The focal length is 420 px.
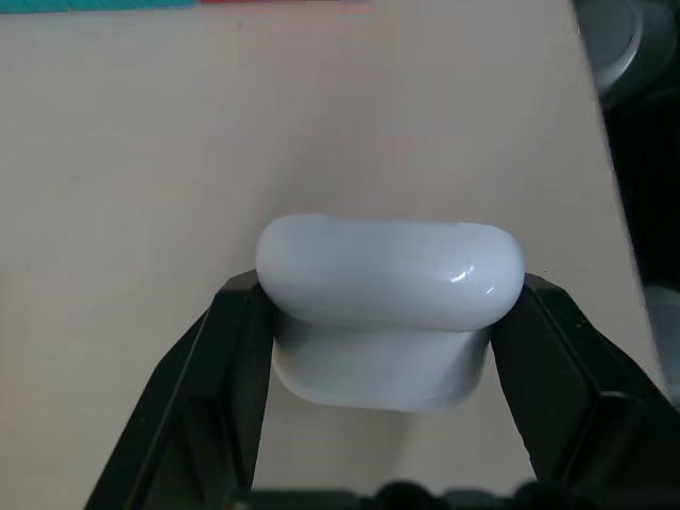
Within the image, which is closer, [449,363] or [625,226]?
[449,363]

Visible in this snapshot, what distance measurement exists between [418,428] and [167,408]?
2.92 inches

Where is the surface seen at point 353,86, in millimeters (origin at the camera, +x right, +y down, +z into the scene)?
(5, -63, 154)

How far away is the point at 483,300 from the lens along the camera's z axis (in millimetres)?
73

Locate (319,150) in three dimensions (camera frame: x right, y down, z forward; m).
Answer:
(-0.007, -0.037, 0.148)

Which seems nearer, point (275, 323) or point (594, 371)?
point (594, 371)

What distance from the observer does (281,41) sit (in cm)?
15.5

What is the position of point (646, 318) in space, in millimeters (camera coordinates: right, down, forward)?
(106, 21, 143)

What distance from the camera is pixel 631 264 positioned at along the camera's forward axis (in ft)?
0.49

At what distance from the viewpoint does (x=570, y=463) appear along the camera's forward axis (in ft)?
0.21

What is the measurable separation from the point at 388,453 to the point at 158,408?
0.232ft

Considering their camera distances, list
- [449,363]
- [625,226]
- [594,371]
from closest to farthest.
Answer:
1. [594,371]
2. [449,363]
3. [625,226]

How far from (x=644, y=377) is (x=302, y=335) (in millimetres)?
59

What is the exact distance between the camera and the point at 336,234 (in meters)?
0.08

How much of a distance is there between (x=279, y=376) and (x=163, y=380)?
0.04m

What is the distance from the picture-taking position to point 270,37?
0.15 meters

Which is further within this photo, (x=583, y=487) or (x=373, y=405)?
(x=373, y=405)

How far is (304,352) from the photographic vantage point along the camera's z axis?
0.09 meters

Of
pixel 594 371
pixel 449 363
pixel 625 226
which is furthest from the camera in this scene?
pixel 625 226

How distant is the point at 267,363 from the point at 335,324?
18mm

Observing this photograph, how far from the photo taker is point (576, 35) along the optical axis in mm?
170

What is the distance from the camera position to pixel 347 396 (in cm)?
9.1
